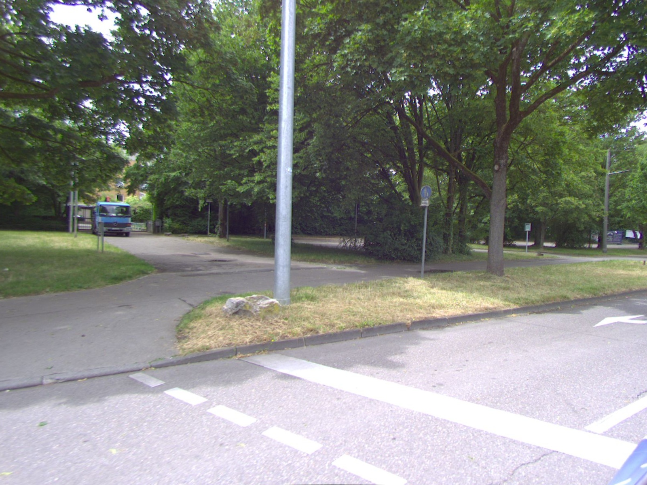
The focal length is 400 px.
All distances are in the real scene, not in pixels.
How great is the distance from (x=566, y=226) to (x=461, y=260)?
84.9 feet

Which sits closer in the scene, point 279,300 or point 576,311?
point 279,300

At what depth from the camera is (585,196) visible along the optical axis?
30.6m

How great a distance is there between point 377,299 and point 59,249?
13.6 metres

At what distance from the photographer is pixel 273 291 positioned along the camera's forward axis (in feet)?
25.1

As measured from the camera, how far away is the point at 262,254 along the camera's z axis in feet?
62.8

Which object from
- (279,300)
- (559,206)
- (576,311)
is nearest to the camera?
(279,300)

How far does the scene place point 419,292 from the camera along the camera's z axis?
9.04 metres

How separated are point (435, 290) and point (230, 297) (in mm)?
4639

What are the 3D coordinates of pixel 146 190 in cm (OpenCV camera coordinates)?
(-1954, -556, 4488)

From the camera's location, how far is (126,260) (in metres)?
13.7

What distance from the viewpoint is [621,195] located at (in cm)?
3661

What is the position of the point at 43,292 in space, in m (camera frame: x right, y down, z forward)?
(-5.69, 0.98, 8.36)

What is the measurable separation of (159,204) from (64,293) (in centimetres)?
3409

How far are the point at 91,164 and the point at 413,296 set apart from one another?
13793 mm

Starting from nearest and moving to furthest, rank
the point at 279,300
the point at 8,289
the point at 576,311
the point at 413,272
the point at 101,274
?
the point at 279,300, the point at 8,289, the point at 576,311, the point at 101,274, the point at 413,272

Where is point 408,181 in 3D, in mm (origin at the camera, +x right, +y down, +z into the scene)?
(4543, -3116, 21223)

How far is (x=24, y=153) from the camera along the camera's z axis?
14.1 m

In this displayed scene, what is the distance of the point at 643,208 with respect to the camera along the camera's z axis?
21.6 metres

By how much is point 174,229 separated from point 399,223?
78.7 feet

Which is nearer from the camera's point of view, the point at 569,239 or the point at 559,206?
the point at 559,206

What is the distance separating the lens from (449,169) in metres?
24.2

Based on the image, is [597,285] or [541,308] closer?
[541,308]
